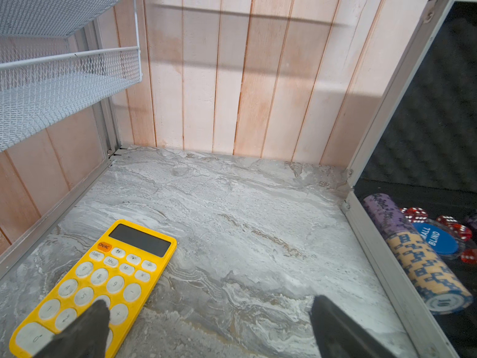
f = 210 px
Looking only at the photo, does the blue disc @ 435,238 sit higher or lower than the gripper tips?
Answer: higher
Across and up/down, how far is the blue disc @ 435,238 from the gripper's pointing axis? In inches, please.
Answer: 11.0 to the right, 3.1 down
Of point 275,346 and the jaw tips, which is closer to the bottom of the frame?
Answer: point 275,346
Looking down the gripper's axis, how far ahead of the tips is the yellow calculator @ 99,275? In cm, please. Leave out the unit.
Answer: 8.5
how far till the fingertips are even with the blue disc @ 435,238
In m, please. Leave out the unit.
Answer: 0.140
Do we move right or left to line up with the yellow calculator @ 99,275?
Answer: left
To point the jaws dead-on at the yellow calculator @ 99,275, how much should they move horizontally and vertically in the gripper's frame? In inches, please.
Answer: 4.4 to the left, 3.0 down
